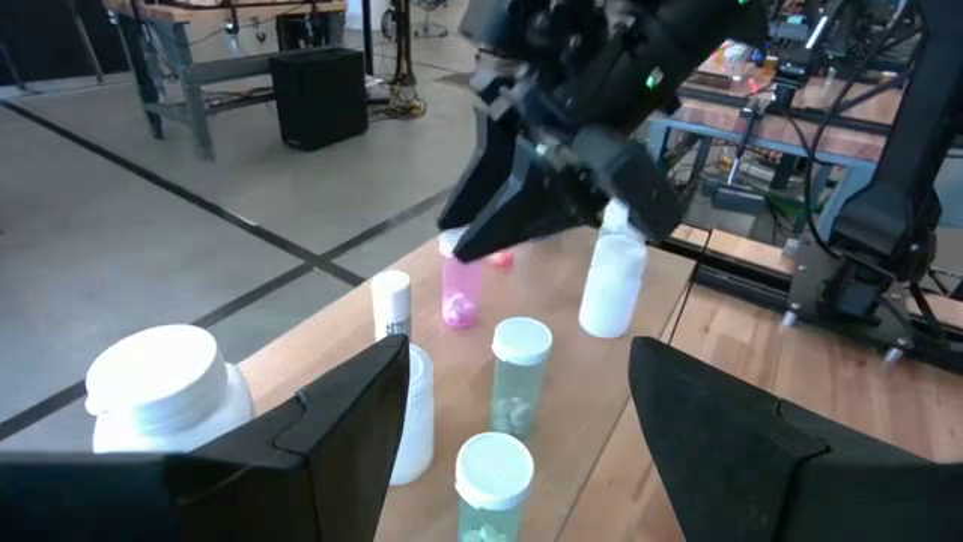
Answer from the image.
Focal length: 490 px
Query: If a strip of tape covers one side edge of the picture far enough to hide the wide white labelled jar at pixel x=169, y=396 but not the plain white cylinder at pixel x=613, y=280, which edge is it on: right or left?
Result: left
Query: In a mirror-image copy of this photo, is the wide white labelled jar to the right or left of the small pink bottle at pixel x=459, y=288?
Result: right
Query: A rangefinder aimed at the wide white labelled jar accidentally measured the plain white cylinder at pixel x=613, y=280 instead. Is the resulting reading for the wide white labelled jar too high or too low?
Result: too high
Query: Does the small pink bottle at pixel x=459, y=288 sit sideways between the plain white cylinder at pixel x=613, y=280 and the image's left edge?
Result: yes
